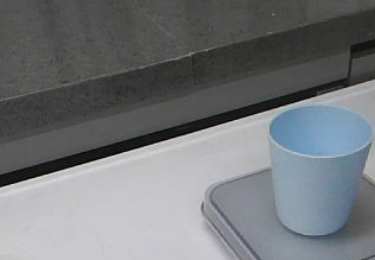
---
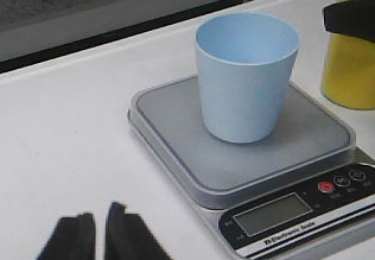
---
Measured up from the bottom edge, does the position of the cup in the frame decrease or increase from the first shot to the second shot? Increase.
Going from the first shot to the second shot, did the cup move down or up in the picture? Up.
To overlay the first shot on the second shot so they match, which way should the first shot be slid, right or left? Left.
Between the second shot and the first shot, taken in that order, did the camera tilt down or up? Up.
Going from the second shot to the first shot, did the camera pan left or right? Left.
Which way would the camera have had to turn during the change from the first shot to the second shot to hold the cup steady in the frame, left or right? Left.
